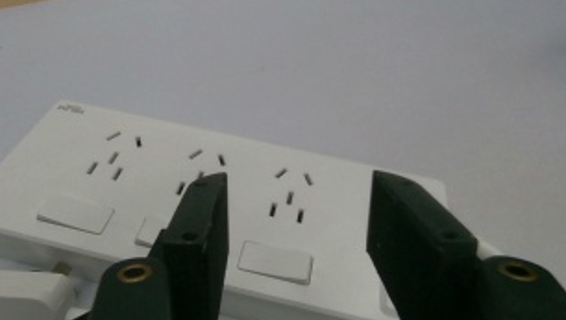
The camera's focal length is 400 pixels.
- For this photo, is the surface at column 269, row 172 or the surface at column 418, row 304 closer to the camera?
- the surface at column 418, row 304
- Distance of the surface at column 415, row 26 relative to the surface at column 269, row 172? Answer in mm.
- around 258 mm
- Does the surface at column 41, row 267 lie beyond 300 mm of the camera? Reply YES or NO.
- NO
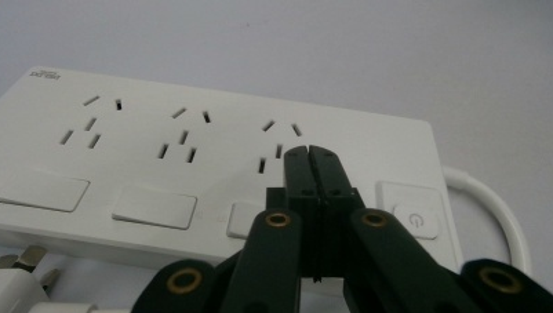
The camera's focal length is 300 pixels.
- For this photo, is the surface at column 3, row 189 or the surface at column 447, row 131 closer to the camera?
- the surface at column 3, row 189
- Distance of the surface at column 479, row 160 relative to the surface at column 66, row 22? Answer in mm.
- around 298 mm
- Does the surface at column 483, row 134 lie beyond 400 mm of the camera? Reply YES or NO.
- NO
